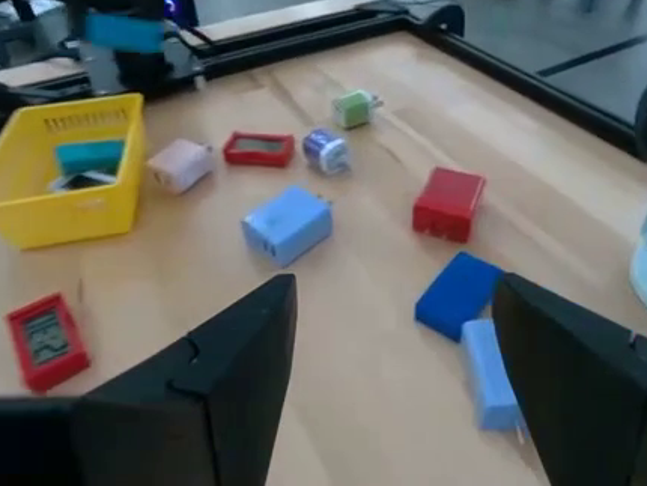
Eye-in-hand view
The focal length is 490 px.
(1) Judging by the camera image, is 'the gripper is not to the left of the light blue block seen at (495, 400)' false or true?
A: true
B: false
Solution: B
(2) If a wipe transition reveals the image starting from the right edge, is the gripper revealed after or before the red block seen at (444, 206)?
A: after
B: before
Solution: A
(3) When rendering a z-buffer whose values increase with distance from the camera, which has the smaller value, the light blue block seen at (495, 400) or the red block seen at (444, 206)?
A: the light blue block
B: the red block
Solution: A
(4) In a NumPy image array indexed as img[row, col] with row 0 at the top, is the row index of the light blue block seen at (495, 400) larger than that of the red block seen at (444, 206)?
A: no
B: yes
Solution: B
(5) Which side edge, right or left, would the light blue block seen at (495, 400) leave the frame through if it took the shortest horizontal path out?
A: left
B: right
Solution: B
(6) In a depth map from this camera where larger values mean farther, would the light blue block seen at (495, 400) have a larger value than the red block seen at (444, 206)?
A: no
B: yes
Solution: A
